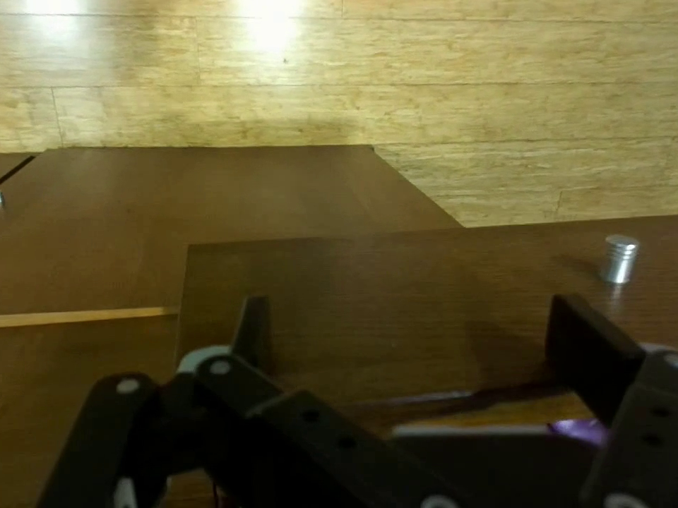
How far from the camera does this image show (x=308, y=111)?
1.18 meters

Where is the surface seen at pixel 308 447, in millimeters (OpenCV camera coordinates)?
(-5, 32, 84)

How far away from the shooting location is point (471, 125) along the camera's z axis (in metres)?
1.29

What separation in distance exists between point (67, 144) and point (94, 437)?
1.17 meters

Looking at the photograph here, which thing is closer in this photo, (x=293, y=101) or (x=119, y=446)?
(x=119, y=446)

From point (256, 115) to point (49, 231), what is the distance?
599mm

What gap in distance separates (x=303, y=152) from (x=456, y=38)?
434 millimetres

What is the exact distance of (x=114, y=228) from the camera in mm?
687

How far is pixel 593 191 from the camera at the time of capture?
4.758 feet

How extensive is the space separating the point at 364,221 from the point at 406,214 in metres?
0.07

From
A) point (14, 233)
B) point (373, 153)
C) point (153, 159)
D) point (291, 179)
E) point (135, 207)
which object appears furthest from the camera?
point (373, 153)

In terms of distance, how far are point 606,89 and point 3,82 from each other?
137.9cm

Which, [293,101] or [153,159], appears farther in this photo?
[293,101]

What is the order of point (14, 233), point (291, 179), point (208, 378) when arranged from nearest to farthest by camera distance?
point (208, 378), point (14, 233), point (291, 179)

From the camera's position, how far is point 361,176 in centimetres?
98.5

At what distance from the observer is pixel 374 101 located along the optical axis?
3.969 ft

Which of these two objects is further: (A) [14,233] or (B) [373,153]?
(B) [373,153]

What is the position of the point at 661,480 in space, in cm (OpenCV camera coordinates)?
(4.6, 3.2, 7.6)

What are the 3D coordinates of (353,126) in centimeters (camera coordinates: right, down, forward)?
(3.3, -30.0, 122.5)

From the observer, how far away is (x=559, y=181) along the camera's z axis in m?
1.42

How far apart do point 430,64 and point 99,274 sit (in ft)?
3.01

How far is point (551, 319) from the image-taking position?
164mm

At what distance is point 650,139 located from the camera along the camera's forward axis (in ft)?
4.65
